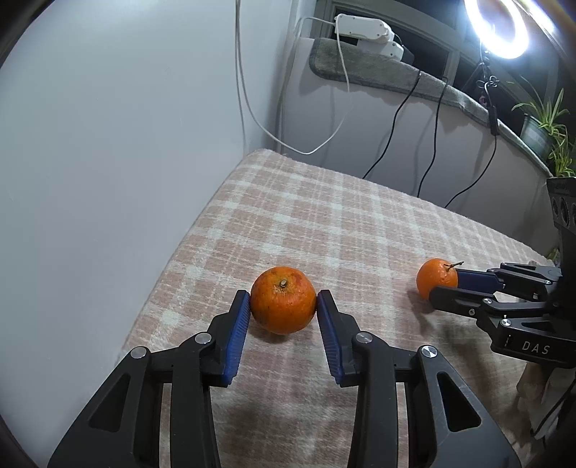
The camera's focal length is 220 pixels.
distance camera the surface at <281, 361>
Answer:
approximately 11.7 cm
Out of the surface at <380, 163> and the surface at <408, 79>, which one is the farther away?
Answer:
the surface at <380, 163>
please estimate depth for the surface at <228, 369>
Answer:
approximately 6.7 cm
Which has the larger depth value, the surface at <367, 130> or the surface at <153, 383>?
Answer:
the surface at <367, 130>
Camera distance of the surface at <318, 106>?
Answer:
approximately 37.8 cm
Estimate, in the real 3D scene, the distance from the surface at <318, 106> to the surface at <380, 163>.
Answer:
approximately 18.2 cm
